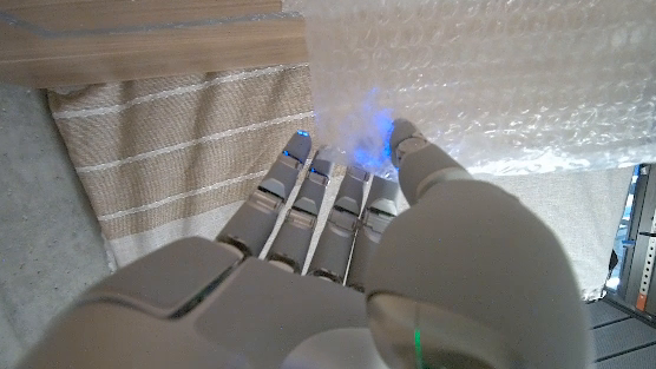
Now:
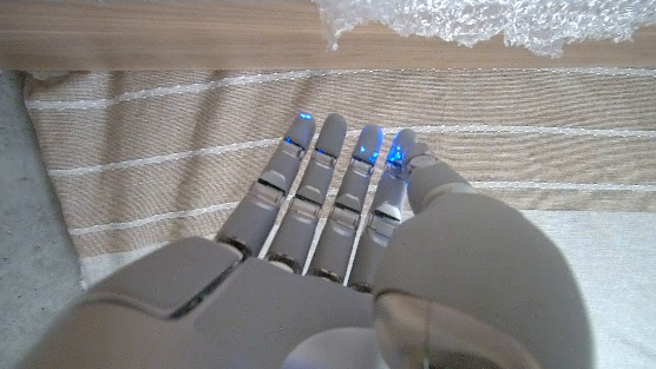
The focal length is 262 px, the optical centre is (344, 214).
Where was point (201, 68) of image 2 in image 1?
[196, 72]
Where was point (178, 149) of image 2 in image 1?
[184, 139]
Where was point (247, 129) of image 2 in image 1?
[238, 117]
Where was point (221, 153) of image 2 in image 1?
[219, 139]
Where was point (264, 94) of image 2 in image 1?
[249, 88]
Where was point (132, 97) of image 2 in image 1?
[142, 100]
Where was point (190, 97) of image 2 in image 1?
[189, 96]
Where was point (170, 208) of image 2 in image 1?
[181, 189]
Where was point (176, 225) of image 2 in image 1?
[187, 203]
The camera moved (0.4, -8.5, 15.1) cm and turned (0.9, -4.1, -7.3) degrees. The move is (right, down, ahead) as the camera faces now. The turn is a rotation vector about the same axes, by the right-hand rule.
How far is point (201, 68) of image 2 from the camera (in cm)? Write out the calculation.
In image 1: (196, 72)
Lens distortion: small, but non-square pixels can throw off triangulation
Depth ≈ 46.0 cm
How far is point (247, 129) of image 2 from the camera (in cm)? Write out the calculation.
In image 1: (238, 117)
Lens distortion: small, but non-square pixels can throw off triangulation
Depth ≈ 51.1 cm
